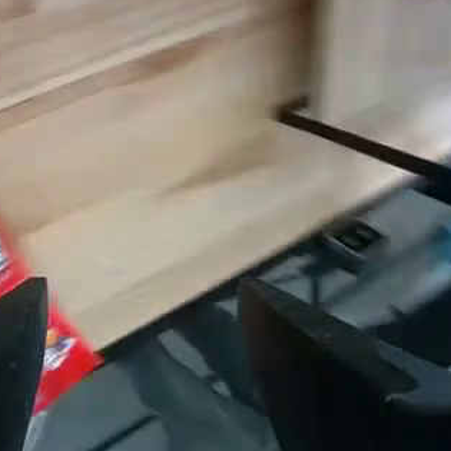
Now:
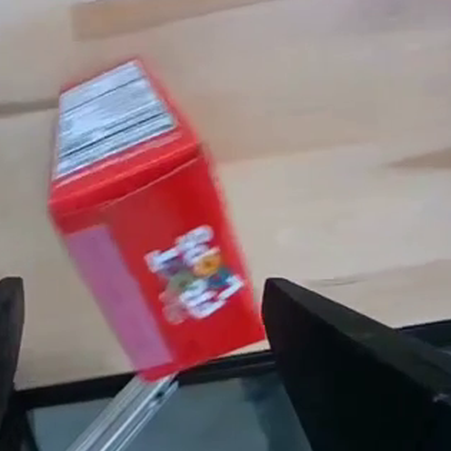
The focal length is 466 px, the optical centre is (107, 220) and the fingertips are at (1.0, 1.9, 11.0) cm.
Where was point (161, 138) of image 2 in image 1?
[1, 273]
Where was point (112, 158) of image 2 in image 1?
out of view
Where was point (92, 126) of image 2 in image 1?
out of view
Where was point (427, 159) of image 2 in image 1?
[179, 185]
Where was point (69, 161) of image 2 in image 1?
out of view
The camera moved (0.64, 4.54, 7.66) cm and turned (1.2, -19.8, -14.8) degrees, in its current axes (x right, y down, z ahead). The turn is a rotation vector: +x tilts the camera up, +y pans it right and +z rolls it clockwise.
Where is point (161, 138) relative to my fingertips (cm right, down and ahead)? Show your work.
In image 1: (1, 273)
Lens distortion: small
Corrected for the turn = (1, 273) rotated by (-1.2, 19.8, 14.8) degrees = (151, 274)
Disparity in y = 274 - 138 = 136 px
Pixels from centre = 274 - 220 = 54 px
Depth = (focal length · move down - pixels from centre · move ahead) / disparity = (466 · 4.54 - 54 · 7.66) / 136 = (2115.64 - 413.64) / 136 = 1702 / 136 = 12.5 cm
Right of the camera = (x - centre x) · depth / focal length = (161 - 107) · 12.5 / 466 = 1.4 cm
Down from the camera = (y - centre y) · depth / focal length = (138 - 220) · 12.5 / 466 = -2.2 cm
From the fingertips = (right, down, depth) - fingertips = (1.4, -2.2, 12.5) - (1.0, 1.9, 11.0) = (0.4, -4.1, 1.5) cm
Is that point where the fingertips would close? no
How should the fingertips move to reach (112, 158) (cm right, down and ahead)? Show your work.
In image 1: out of view, so can't triangulate
Estimated depth ≈ 12.8 cm
Right of the camera = (x - centre x) · depth / focal length = (112 - 107) · 12.8 / 466 = 0.1 cm
Down from the camera = (y - centre y) · depth / focal length = (158 - 220) · 12.8 / 466 = -1.7 cm
From the fingertips = (right, down, depth) - fingertips = (0.1, -1.7, 12.8) - (1.0, 1.9, 11.0) = (-0.9, -3.6, 1.8) cm
Is that point where the fingertips would close? no
